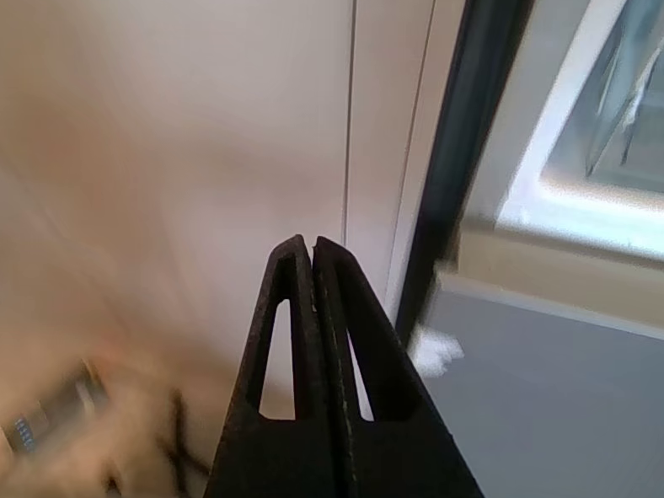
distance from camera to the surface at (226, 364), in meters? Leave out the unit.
1.081
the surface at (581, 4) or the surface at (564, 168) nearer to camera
surface at (581, 4)
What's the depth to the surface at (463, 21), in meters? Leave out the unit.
0.356
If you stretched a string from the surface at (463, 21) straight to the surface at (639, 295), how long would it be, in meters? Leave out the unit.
0.262
